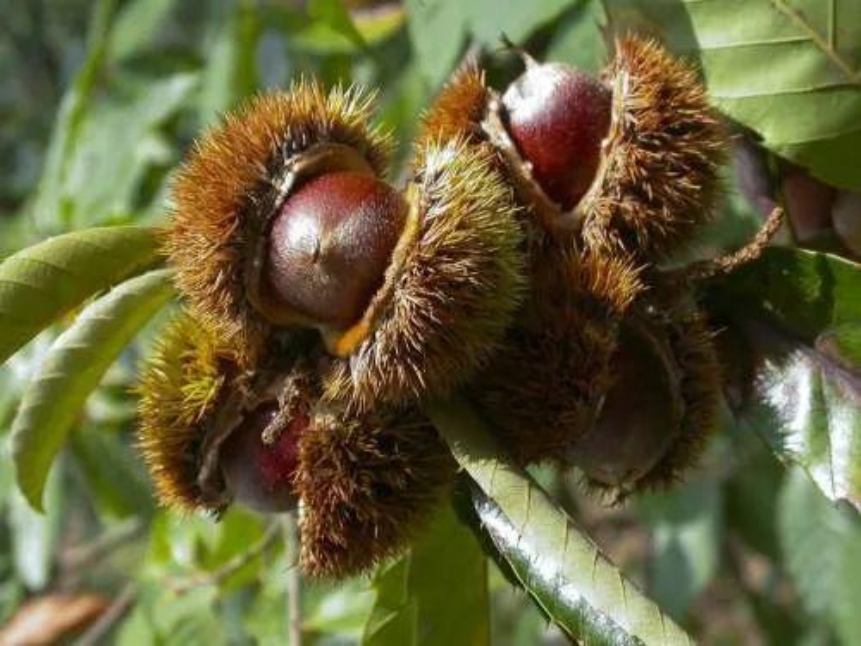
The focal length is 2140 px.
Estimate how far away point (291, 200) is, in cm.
22.3
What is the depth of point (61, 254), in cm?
23.4
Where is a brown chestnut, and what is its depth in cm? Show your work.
Pixel: (333, 247)
Edge pixels: (298, 314), (371, 176)
Apparent size = sqrt((371 - 298)^2 + (314 - 176)^2) = 156 px
Physical size: about 1.6 cm
Distance from the camera = focal length * physical size / apparent size = 2140 * 1.6 / 156 = 21.9 cm
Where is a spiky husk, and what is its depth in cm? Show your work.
Pixel: (247, 185)
Edge pixels: (188, 295), (319, 85)
Apparent size = sqrt((319 - 188)^2 + (295 - 85)^2) = 248 px
Physical size: about 2.6 cm
Distance from the camera = focal length * physical size / apparent size = 2140 * 2.6 / 248 = 22.4 cm
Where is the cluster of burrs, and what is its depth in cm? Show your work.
Pixel: (434, 297)
Edge pixels: (140, 410), (713, 193)
Apparent size = sqrt((713 - 140)^2 + (410 - 193)^2) = 613 px
Physical size: about 6.4 cm
Distance from the camera = focal length * physical size / apparent size = 2140 * 6.4 / 613 = 22.3 cm
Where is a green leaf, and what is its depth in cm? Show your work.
Pixel: (78, 374)
Edge pixels: (18, 481), (154, 271)
Apparent size = sqrt((154 - 18)^2 + (481 - 271)^2) = 250 px
Physical size: about 2.8 cm
Distance from the camera = focal length * physical size / apparent size = 2140 * 2.8 / 250 = 24.0 cm
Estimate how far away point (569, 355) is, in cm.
22.2
